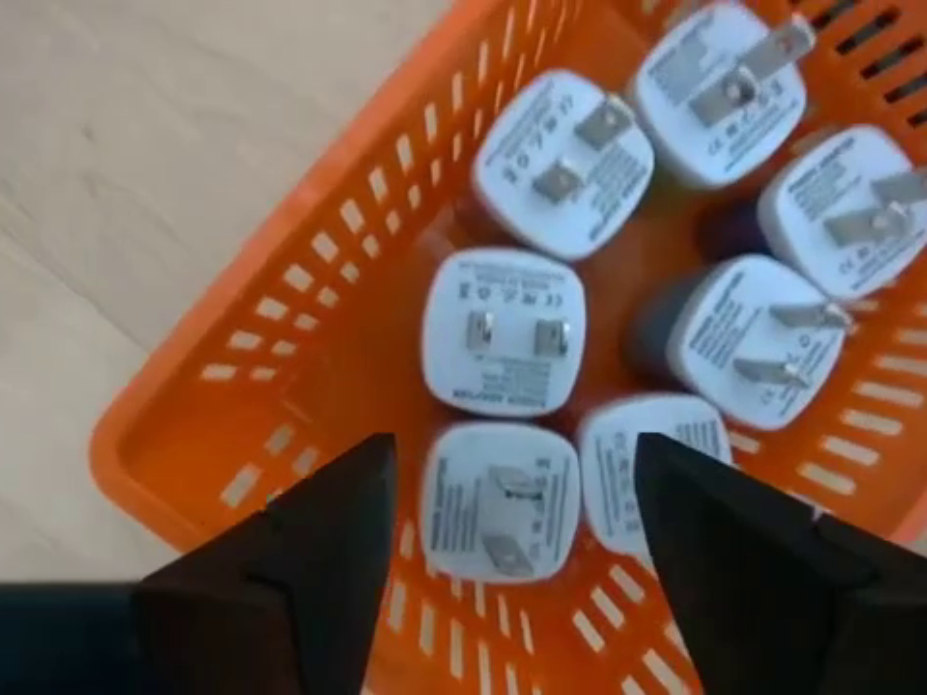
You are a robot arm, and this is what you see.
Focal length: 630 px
Q1. From the fingertips, how far forward (along the gripper axis) is the orange tray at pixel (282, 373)? Reply in plain English.
A1. It's 2.7 centimeters.

Q2. For alignment with the orange tray, what lateral step should the arm take? Reply in plain English.
A2. Estimate: 4.7 centimeters to the left.

Q3. In the end effector frame, what up/down move lines me up with the orange tray? Reply in plain English.
A3. A correction of 0.4 centimeters up.

